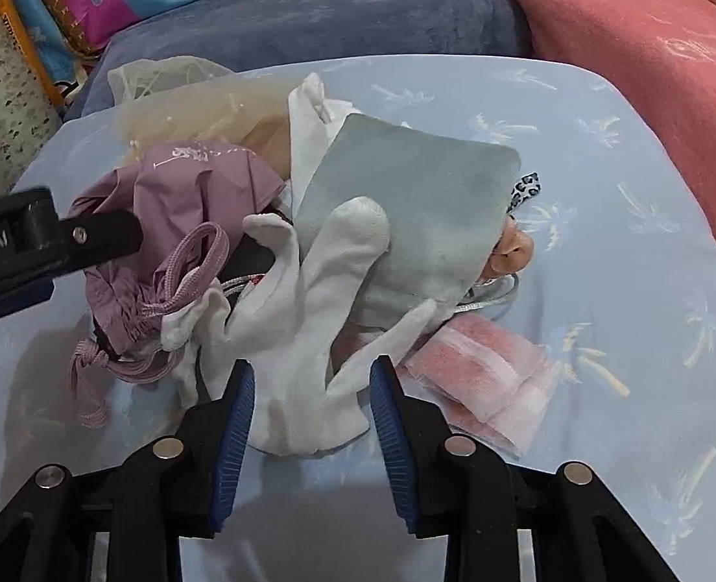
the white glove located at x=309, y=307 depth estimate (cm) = 15
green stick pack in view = 0
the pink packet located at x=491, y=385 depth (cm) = 14
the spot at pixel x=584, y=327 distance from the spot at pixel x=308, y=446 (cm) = 14
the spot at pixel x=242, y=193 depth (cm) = 15
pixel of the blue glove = not in view
